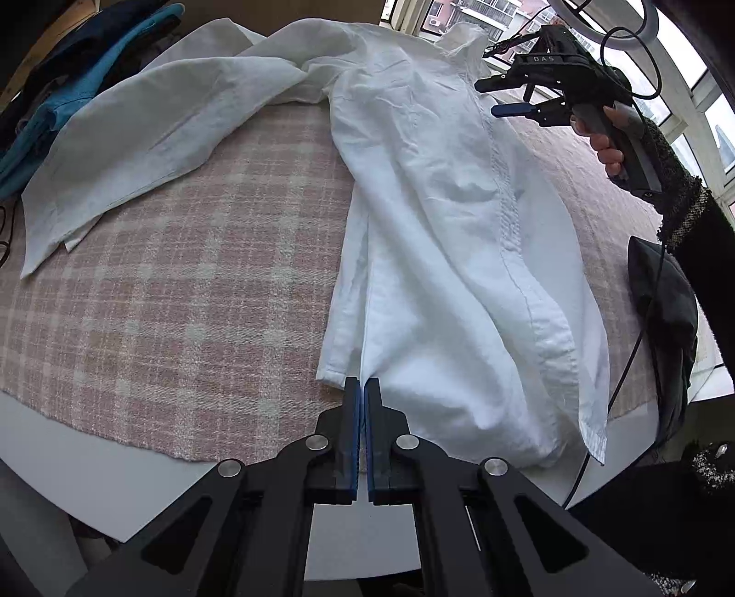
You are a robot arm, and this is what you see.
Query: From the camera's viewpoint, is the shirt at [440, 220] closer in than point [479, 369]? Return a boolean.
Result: False
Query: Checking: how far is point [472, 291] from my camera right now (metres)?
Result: Around 0.159 metres.
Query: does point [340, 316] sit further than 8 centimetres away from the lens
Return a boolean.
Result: True
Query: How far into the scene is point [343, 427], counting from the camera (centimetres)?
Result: Around 8.5 centimetres.
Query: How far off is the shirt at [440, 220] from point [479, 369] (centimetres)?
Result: Around 9.9 centimetres.
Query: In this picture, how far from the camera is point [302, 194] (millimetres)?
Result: Around 216 millimetres.
